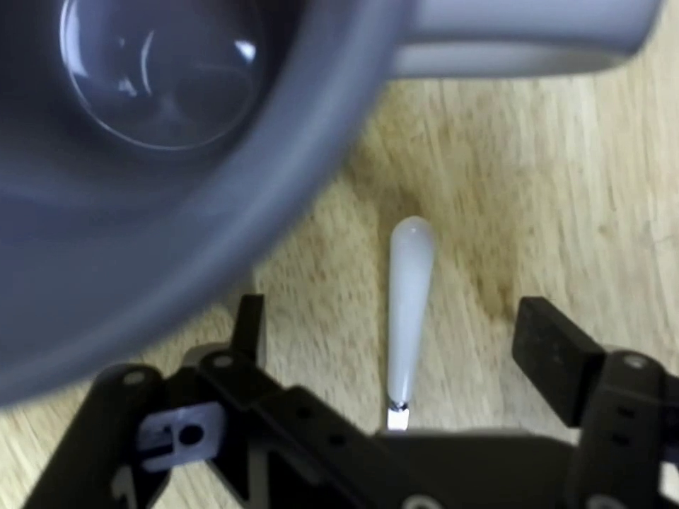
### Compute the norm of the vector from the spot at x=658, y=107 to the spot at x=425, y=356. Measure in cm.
10.4

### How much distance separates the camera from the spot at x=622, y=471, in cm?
8.0

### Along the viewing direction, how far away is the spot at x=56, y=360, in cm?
3.5

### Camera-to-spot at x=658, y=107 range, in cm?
16.5

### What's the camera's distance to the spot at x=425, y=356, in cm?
17.8

